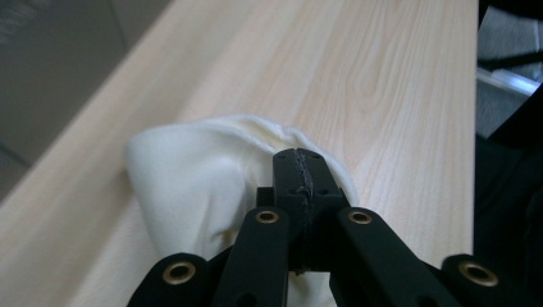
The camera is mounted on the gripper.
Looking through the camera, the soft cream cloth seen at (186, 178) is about 10.7 cm away.
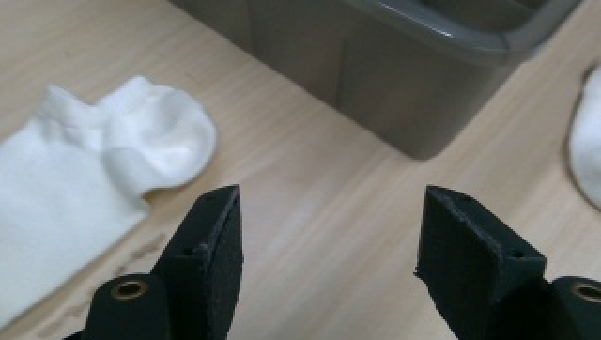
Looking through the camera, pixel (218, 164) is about 19.7 cm away.
